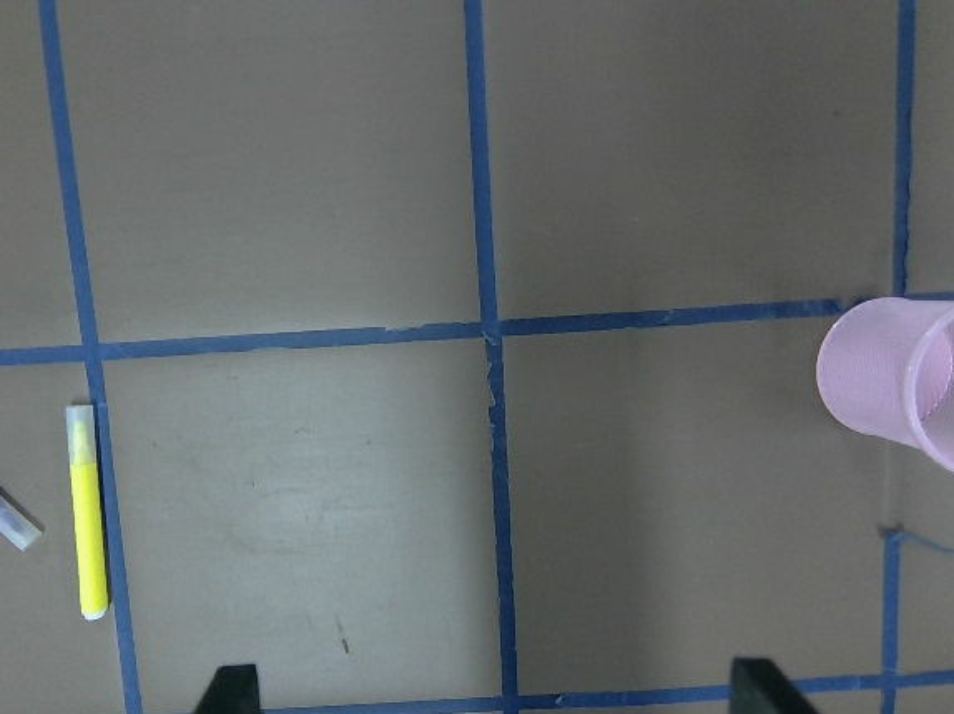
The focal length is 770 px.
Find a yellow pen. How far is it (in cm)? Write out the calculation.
Pixel: (80, 415)
Endpoints: (79, 405), (96, 618)
Apparent size = sqrt((96 - 79)^2 + (618 - 405)^2) = 214 px
Real size ≈ 13.3 cm
Depth = focal length * real size / apparent size = 770 * 13.3 / 214 = 47.9 cm
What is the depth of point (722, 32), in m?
0.44
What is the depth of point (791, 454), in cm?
46.9
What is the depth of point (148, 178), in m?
0.45
